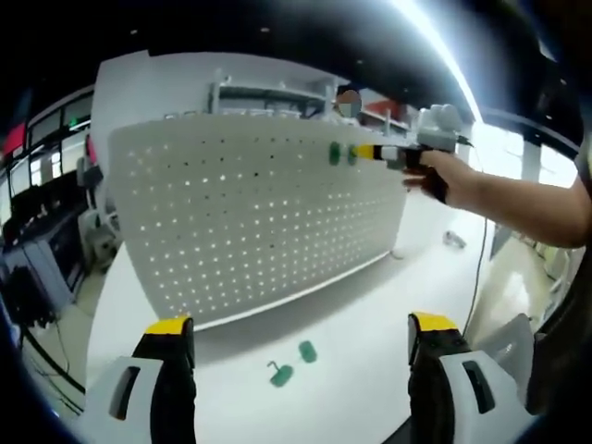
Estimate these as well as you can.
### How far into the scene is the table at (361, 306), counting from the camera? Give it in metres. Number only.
0.411

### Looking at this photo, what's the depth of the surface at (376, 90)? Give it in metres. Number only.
3.282

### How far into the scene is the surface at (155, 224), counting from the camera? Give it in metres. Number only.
0.223

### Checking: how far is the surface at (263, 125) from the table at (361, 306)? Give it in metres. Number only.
0.416

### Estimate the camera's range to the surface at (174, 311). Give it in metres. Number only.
0.279

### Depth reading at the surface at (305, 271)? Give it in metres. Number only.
0.426

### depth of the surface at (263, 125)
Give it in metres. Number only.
0.260

